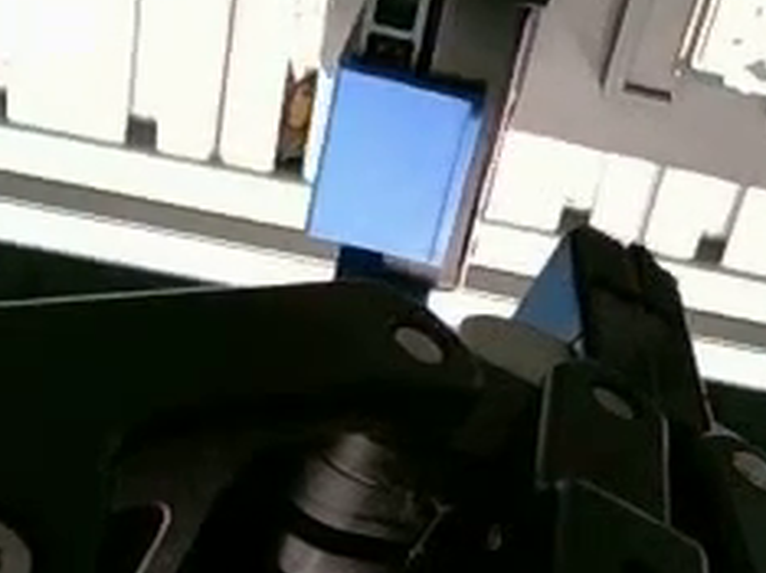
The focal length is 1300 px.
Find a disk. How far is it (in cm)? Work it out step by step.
Position in the image: (394, 165)
Endpoints: (319, 156), (470, 186)
Size in pixels = √((470 − 319)² + (186 − 156)²) = 154 px
Actual size ≈ 2.2 cm
Depth = focal length × actual size / size in pixels = 1300 × 2.2 / 154 = 18.6 cm
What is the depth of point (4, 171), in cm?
35.6
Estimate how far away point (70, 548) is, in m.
0.077
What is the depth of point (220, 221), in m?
0.364
